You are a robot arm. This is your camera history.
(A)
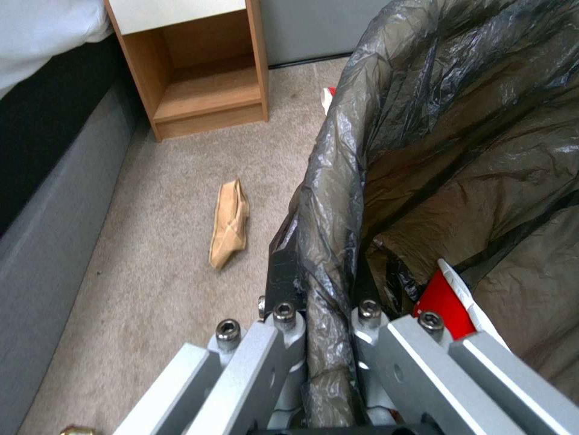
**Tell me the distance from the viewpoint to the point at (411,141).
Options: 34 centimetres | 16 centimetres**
16 centimetres

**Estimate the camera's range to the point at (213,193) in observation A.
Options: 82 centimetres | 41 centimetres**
82 centimetres

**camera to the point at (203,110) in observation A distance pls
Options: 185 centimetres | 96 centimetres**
96 centimetres

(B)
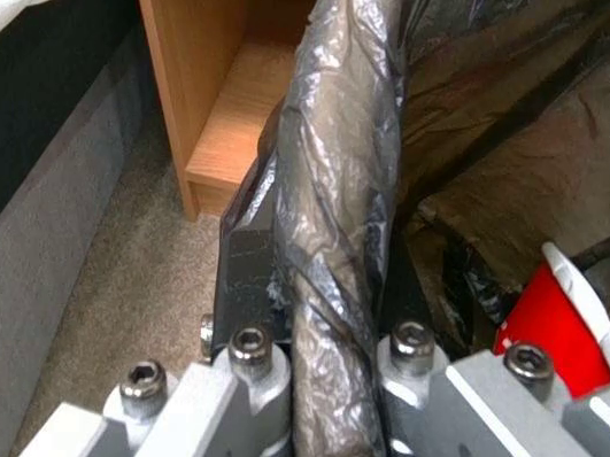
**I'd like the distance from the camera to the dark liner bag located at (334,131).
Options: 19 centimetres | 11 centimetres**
11 centimetres

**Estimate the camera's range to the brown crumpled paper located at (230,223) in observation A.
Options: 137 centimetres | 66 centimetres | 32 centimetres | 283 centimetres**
66 centimetres

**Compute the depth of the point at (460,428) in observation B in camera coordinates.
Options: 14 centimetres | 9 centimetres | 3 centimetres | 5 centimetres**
9 centimetres

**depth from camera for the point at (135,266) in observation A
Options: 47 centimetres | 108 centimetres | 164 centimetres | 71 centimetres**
71 centimetres

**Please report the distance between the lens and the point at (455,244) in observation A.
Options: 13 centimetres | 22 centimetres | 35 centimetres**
22 centimetres

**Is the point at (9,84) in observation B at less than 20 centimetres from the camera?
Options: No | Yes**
No

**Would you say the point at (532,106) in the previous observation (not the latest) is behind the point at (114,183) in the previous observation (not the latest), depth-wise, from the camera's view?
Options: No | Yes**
No

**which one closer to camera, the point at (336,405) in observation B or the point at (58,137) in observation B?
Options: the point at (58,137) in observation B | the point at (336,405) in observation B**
the point at (336,405) in observation B

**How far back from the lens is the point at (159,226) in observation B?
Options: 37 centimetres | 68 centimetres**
68 centimetres

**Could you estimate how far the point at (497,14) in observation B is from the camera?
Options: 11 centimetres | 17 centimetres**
17 centimetres

